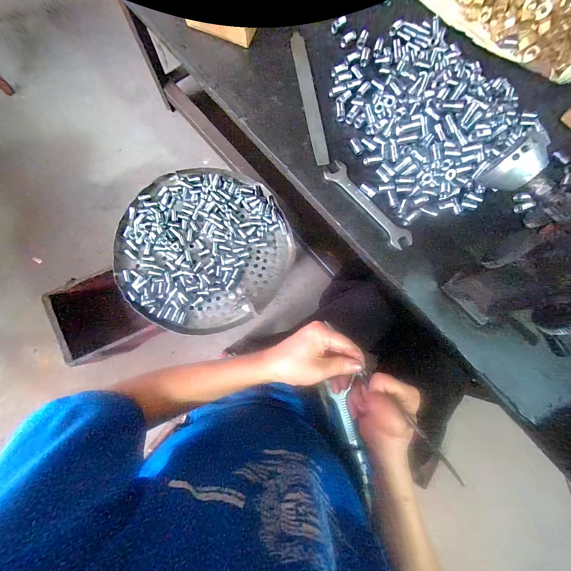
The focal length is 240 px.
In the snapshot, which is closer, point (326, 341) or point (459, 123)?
point (326, 341)

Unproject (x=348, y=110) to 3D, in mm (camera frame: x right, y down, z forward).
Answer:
(106, -292, 408)

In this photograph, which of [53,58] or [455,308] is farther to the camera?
[53,58]

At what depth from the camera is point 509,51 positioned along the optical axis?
0.472m

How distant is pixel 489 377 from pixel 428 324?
11.9cm

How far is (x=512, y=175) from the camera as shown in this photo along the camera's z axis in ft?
0.732

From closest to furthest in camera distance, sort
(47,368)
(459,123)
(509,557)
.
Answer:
(459,123) < (47,368) < (509,557)

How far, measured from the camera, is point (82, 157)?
1.089m

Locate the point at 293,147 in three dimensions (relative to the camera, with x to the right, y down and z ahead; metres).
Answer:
(0.014, -0.228, 0.406)

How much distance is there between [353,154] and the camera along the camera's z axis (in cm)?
40.2

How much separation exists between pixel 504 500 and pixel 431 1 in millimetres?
1746

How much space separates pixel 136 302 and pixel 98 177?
0.930 meters

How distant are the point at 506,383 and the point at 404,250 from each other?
0.838 ft

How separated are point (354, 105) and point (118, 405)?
0.531m

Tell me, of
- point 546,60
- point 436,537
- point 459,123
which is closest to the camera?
point 459,123

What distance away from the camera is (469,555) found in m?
1.110

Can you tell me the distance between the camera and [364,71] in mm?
434

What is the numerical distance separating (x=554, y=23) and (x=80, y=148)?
1.546 meters

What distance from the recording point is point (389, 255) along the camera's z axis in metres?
0.386

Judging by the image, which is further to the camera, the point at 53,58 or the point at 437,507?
the point at 437,507

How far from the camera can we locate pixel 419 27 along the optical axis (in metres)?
0.456

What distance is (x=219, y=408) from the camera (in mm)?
367

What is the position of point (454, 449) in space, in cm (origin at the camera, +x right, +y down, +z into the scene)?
(85.4, 83.1, 123.9)
